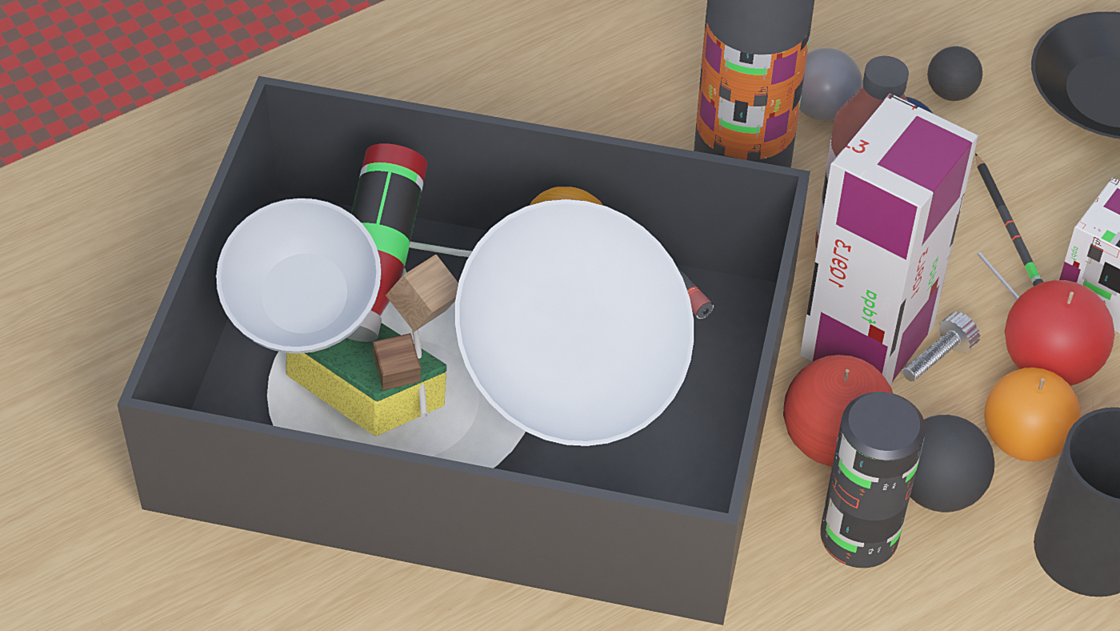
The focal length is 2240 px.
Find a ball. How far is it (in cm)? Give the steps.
Position in the image: (828, 82)
Edges: (827, 120), (837, 49)
Size in pixels = √((837 - 827)² + (120 - 49)²) = 72 px
True size ≈ 5.5 cm
Depth = focal length · true size / size in pixels = 2240 · 5.5 / 72 = 171.1 cm
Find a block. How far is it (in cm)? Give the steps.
Position in the image: (397, 361)
Edges: (391, 338), (403, 385)
Size in pixels = √((403 - 391)² + (385 - 338)²) = 49 px
True size ≈ 3.2 cm
Depth = focal length · true size / size in pixels = 2240 · 3.2 / 49 = 146.3 cm
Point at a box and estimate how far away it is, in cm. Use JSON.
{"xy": [887, 236], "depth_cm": 146.2}
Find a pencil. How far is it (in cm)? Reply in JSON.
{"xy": [1008, 222], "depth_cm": 167.8}
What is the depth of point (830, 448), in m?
1.504
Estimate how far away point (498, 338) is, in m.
1.504
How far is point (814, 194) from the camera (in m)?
1.702
